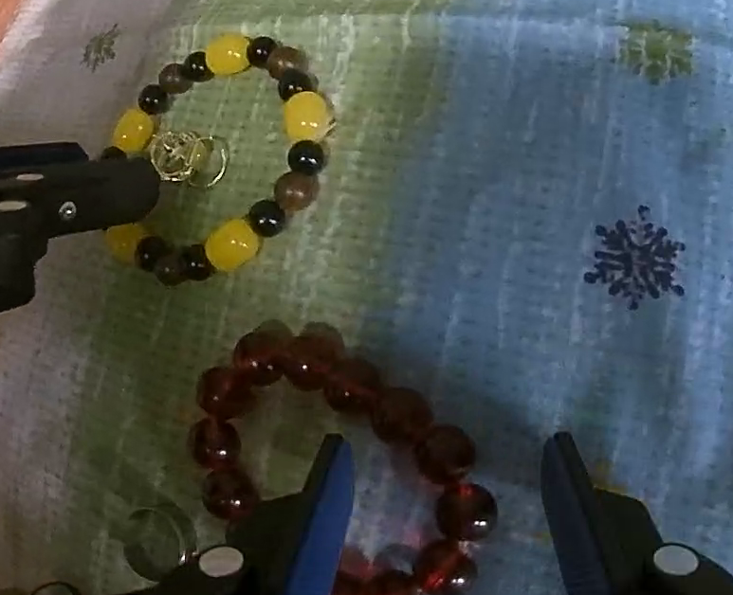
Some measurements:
I need to know: is pixel (559, 67) over 30 cm from the camera? Answer yes or no. no
what is distance between pixel (348, 330) and pixel (559, 67) 8.5 cm
Quick one: depth of pixel (125, 475)? 14.7 cm
Tell me the distance from the camera to pixel (348, 330). 13.7 cm
